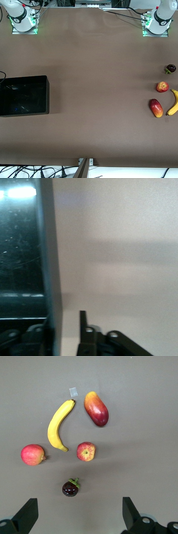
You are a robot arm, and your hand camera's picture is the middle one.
Estimate the real-world distance between the point at (39, 309) and the black wall at (48, 251).
0.112 m.
Estimate the real-world distance between the point at (132, 266) and the point at (68, 289).
0.095 m.
Estimate the real-world distance between the point at (0, 204) and the point at (158, 295).
0.238 m.
Estimate the real-world distance between the point at (120, 322) and the point at (88, 313).
0.052 m.
Estimate how far from the lens the black wall at (48, 251) is.
0.125 m.
Compared with the point at (39, 309), is the point at (0, 204) farther from the camera?
No.
Camera distance of the point at (132, 266)?
0.200 m.
what depth is the point at (120, 322) at
0.227 m.
